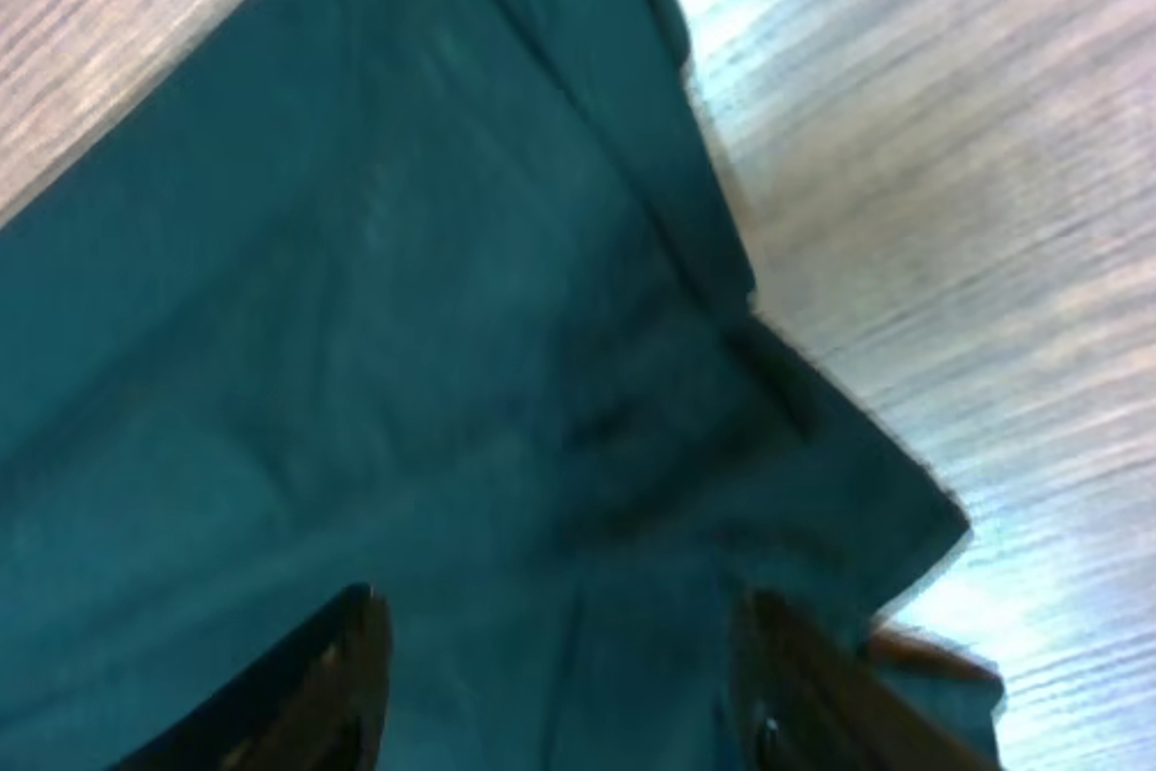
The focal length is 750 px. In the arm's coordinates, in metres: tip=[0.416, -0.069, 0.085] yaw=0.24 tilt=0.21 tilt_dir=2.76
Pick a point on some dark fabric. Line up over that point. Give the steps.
Dark fabric: at (348, 346)
Where the gripper would land: (619, 390)
Gap right in the picture ~ -0.068 m
Gap up in the picture ~ 0.007 m
Picture right, in the arm's axes = (cos(yaw), sin(yaw)) = (cos(0.24), sin(0.24)) = (0.971, 0.238)
Picture up, in the arm's axes = (-sin(yaw), cos(yaw)) = (-0.238, 0.971)
Move = gap right * picture right + gap up * picture up = -0.068 * (0.971, 0.238) + 0.007 * (-0.238, 0.971) = (-0.068, -0.009) m
Target = tip + move = (0.416, -0.069) + (-0.068, -0.009) = (0.348, -0.078) m
Distance to move = sqrt((-0.068)**2 + (-0.009)**2) = 0.069 m
Lined up already (within 0.02 m)? 0.069 >= 0.02, so no
